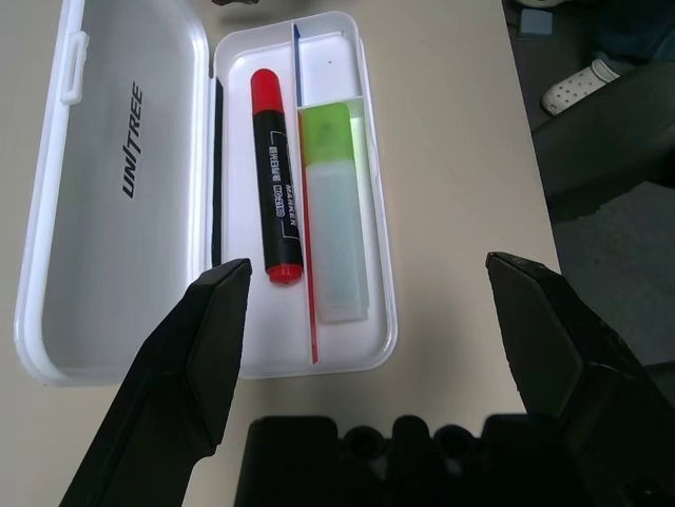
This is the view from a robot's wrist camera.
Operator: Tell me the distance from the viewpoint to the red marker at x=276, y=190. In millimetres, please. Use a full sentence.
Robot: In camera coordinates, the red marker at x=276, y=190 has a depth of 205mm.
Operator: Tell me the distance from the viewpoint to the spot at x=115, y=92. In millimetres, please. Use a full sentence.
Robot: In camera coordinates, the spot at x=115, y=92 has a depth of 163mm.
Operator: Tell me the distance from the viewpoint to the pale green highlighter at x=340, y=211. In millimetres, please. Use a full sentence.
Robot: In camera coordinates, the pale green highlighter at x=340, y=211 has a depth of 203mm.
